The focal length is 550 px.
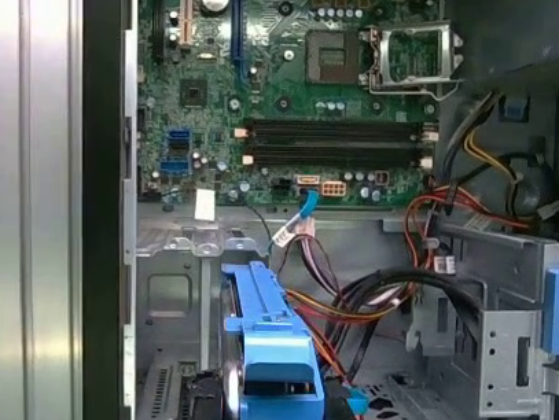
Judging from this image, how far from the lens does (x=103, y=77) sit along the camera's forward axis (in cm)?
26.2

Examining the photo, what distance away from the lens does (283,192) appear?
17.10 inches

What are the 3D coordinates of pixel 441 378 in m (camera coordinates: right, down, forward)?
(0.126, 0.132, 0.440)

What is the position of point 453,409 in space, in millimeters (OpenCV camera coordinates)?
(129, 148, 418)

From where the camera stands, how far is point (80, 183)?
16.82 inches

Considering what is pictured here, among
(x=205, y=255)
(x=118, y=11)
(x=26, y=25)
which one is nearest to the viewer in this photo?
(x=118, y=11)

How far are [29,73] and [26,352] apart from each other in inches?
8.97

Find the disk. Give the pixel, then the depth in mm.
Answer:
[279,412], 134 mm

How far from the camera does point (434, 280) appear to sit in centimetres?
38.5

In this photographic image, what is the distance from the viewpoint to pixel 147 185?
0.42 m

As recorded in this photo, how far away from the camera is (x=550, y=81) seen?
1.311 ft

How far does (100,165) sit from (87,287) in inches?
2.44

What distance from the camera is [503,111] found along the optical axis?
1.535 ft

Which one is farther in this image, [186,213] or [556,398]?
[186,213]

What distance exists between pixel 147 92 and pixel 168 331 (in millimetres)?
195

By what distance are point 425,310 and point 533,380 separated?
105 millimetres

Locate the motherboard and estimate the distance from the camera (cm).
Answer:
(297, 72), 43.2 cm

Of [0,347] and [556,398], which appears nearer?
[556,398]

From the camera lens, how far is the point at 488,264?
0.37 m
